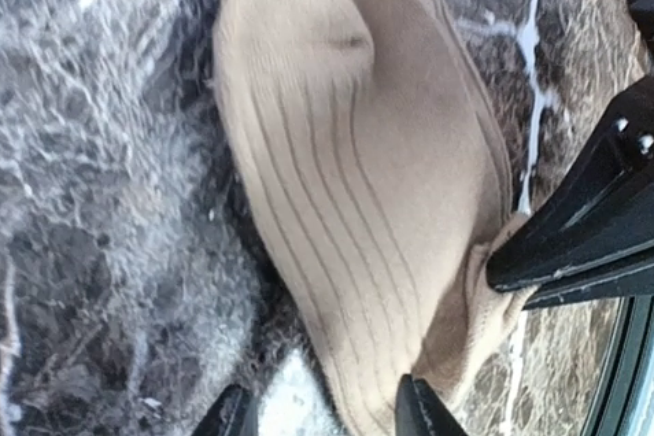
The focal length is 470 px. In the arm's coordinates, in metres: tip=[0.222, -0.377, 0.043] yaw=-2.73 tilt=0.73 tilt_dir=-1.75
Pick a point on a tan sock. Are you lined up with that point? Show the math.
Tan sock: at (369, 147)
Going straight down, the gripper lands at: (274, 363)
Error right in the image ≈ 0.026 m
Error up in the image ≈ 0.059 m
Image right, in the arm's axes = (cos(yaw), sin(yaw)) = (cos(-2.73), sin(-2.73)) = (-0.916, -0.400)
Image up, in the arm's axes = (-sin(yaw), cos(yaw)) = (0.400, -0.916)
Move = error right × image right + error up × image up = 0.026 × (-0.916, -0.400) + 0.059 × (0.400, -0.916) = (0.000, -0.064) m
New position = tip + move = (0.222, -0.377) + (0.000, -0.064) = (0.222, -0.441) m
Distance to move = √(0.000² + (-0.064)²) = 0.064 m
Lined up (within 0.02 m)? 0.064 ≥ 0.02, so no
